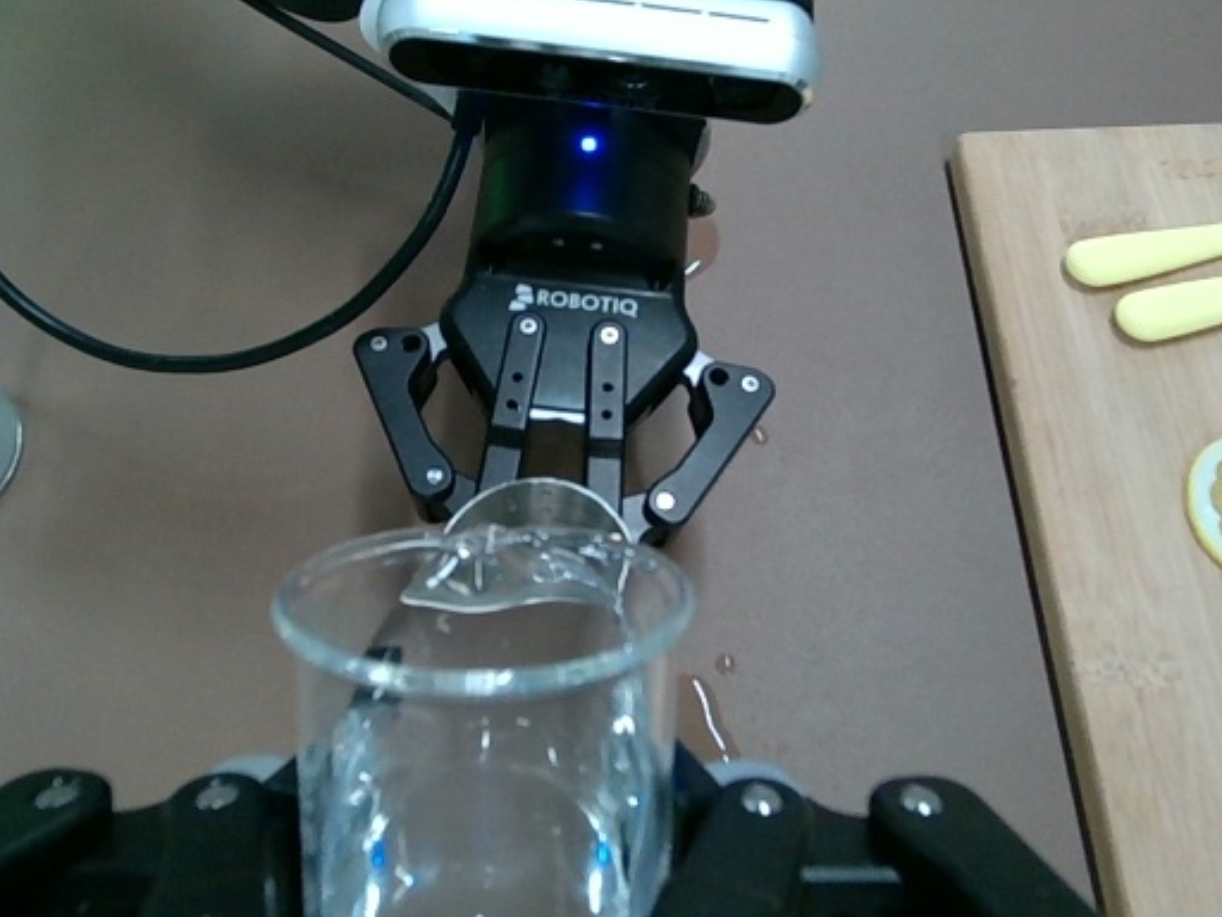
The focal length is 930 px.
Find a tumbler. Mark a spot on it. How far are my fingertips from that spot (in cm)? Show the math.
Where the fingertips would meet: at (515, 715), depth ~ 16.4 cm
Tumbler: at (483, 755), depth ~ 11.5 cm
Forward = object depth - fingertip depth = 11.5 - 16.4 = -4.9 cm
Right of the fingertips ~ -0.1 cm
Down from the fingertips ~ -1.3 cm
Straight-line distance = sqrt(forward**2 + right**2 + down**2) = sqrt((-4.9)**2 + (-0.1)**2 + (-1.3)**2) = 5.1 cm
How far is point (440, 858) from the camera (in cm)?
11.3
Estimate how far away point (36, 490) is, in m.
0.388
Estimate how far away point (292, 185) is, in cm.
45.2
